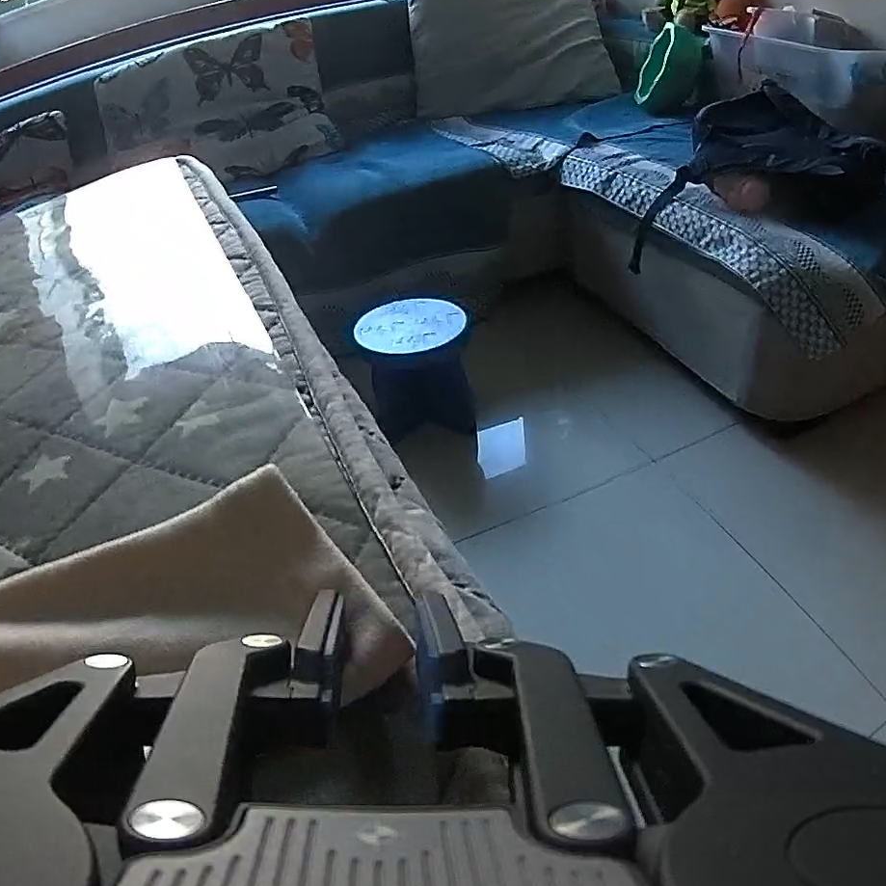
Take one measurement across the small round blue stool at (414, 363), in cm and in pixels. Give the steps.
True span: about 22.7 cm
Opposite edges: (408, 299), (420, 423)
Span in the image = sqrt((420 - 408)^2 + (423 - 299)^2) = 125 px
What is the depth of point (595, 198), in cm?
136.8
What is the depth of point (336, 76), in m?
1.846
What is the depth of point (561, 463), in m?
1.208
